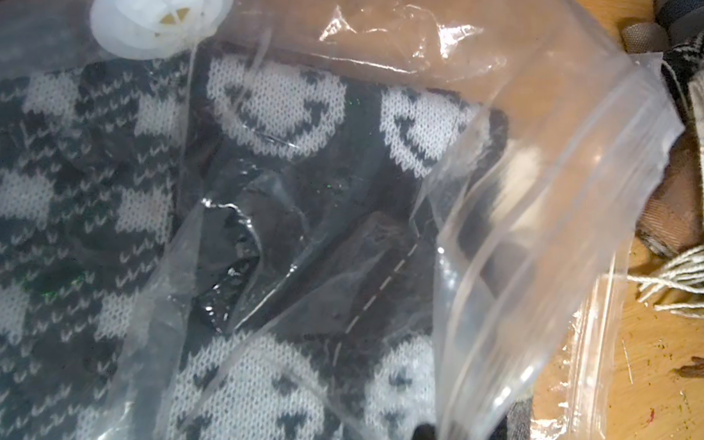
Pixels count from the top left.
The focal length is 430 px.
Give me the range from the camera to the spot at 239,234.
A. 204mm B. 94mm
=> A
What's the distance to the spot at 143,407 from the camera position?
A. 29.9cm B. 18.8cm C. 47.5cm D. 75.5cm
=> B
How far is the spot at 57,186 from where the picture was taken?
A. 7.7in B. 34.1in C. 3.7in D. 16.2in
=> A
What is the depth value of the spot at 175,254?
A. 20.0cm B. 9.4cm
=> A
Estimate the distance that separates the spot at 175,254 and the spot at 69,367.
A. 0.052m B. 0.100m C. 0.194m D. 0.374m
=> A
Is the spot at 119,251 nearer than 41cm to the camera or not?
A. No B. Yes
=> B
